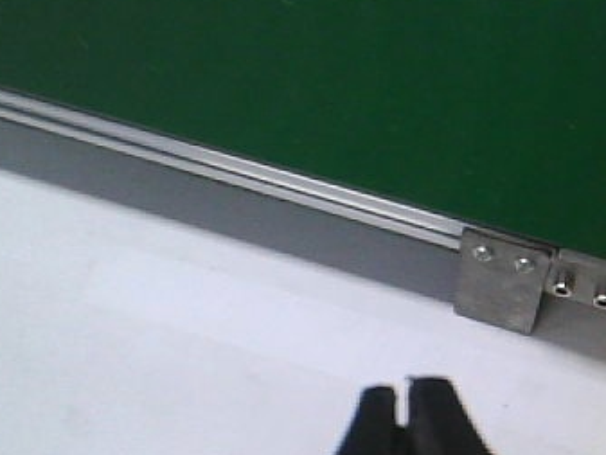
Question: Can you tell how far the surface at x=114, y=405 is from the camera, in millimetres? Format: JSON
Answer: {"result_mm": 366}

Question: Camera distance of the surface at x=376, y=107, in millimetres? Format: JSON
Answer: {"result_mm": 341}

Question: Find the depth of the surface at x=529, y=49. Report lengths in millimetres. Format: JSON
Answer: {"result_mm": 348}

